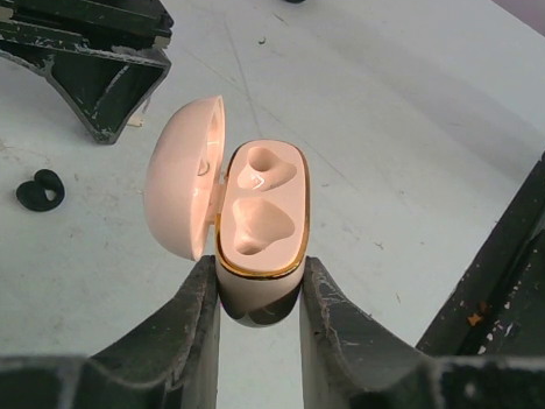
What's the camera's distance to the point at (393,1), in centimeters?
56.3 cm
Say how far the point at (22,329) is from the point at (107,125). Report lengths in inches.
5.1 in
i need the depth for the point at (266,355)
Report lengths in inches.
10.8 in
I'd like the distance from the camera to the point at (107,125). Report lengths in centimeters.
31.0 cm
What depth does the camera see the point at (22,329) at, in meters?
0.246 m
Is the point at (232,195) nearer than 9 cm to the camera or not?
nope
